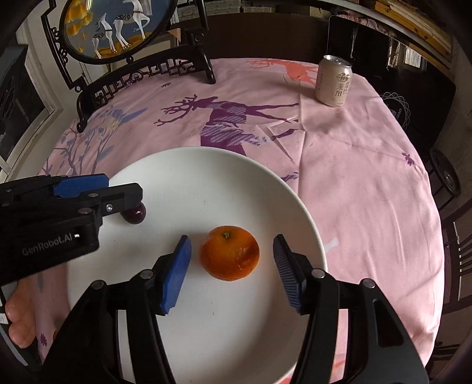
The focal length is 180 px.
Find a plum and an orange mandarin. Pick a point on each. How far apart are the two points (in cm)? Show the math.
Plum: pixel (136, 214), depth ≈ 16.1 cm
Orange mandarin: pixel (229, 253), depth ≈ 12.1 cm
Gap across the image ≈ 9.6 cm
Depth gap = 16.1 - 12.1 = 4.0 cm
Straight-line distance = sqrt(gap across the image^2 + depth gap^2) = sqrt(9.6^2 + 4.0^2) = 10.4 cm
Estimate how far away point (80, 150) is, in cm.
28.7
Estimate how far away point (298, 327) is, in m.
0.10
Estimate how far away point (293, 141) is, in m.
0.22
